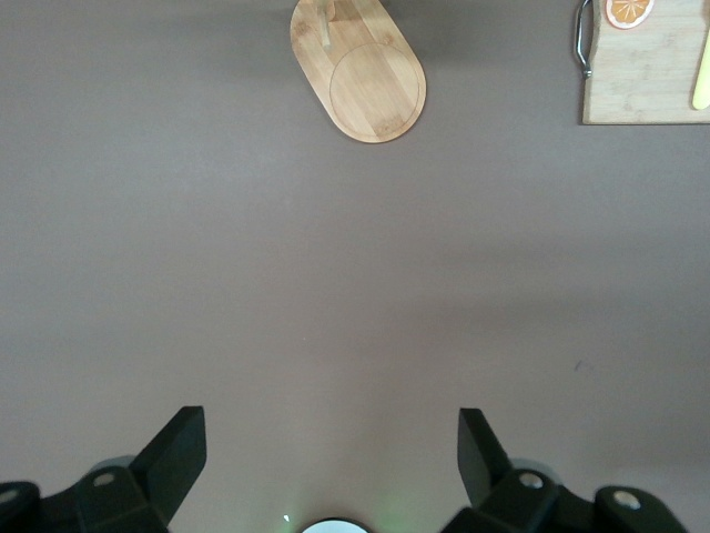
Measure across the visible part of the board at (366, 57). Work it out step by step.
Real size ~ 13.6 cm
Endpoints: (314, 89), (402, 36)
Size in pixels = sqrt((402 - 314)**2 + (89 - 36)**2) = 103 px
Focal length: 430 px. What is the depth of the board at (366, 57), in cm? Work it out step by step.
Depth = focal length * real size / size in pixels = 430 * 13.6 / 103 = 56.8 cm
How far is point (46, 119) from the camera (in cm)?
59.6
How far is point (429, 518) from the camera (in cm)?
69.9
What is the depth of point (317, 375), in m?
0.658
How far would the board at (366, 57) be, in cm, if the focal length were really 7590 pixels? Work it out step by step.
Depth = focal length * real size / size in pixels = 7590 * 13.6 / 103 = 1002.2 cm
